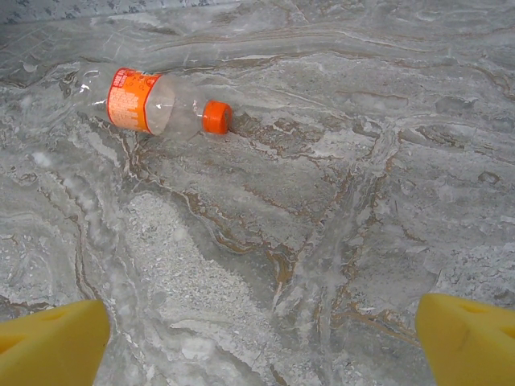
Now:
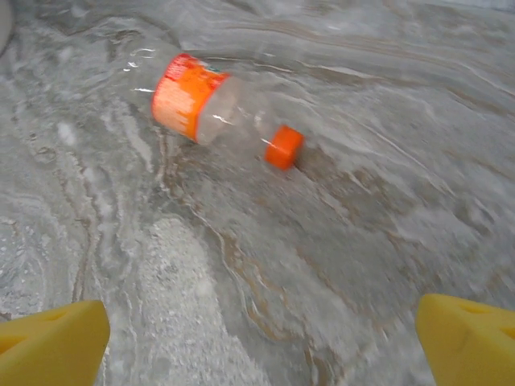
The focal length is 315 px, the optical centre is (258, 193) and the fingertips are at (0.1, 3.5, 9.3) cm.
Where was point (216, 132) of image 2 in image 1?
[164, 123]
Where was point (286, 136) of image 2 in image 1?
[214, 107]
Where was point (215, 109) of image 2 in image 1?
[156, 100]
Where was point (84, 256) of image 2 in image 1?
[79, 241]
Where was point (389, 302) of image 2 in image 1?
[319, 201]
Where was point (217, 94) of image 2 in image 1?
[155, 88]
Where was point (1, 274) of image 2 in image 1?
[10, 276]
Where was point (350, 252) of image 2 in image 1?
[284, 177]
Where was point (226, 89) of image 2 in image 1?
[161, 83]
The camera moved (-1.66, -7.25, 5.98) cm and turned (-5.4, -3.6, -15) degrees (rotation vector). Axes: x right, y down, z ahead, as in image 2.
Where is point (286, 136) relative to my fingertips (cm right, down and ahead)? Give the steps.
In image 1: (214, 107)
Lens distortion: small
Corrected for the turn = (214, 107) rotated by (5.4, 3.6, 15) degrees = (261, 69)
Shift in y = 69 - 136 = -67 px
Pixels from centre = 69 - 193 = -124 px
Depth = (focal length * move down - pixels from centre * move ahead) / shift = (315 * (-7.25) - (-124) * 5.98) / (-67) = (-2283.75 - (-741.52)) / (-67) = -1542.23 / (-67) = 23.0 cm
Right of the camera = (x - centre x) * depth / focal length = (286 - 258) * 23.0 / 315 = 2.0 cm
Down from the camera = (y - centre y) * depth / focal length = (136 - 193) * 23.0 / 315 = -4.2 cm
From the fingertips = (right, down, depth) - fingertips = (2.0, -4.2, 23.0) - (0.1, 3.5, 9.3) = (1.9, -7.7, 13.7) cm
Between the fingers? no
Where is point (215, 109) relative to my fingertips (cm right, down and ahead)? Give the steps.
In image 1: (156, 100)
Lens distortion: small
Corrected for the turn = (156, 100) rotated by (5.4, 3.6, 15) degrees = (206, 47)
Shift in y = 47 - 109 = -62 px
Pixels from centre = 47 - 193 = -146 px
Depth = (focal length * move down - pixels from centre * move ahead) / shift = (315 * (-7.25) - (-146) * 5.98) / (-62) = (-2283.75 - (-873.08)) / (-62) = -1410.67 / (-62) = 22.8 cm
Right of the camera = (x - centre x) * depth / focal length = (215 - 258) * 22.8 / 315 = -3.1 cm
Down from the camera = (y - centre y) * depth / focal length = (109 - 193) * 22.8 / 315 = -6.1 cm
From the fingertips = (right, down, depth) - fingertips = (-3.1, -6.1, 22.8) - (0.1, 3.5, 9.3) = (-3.2, -9.6, 13.5) cm
Between the fingers? no
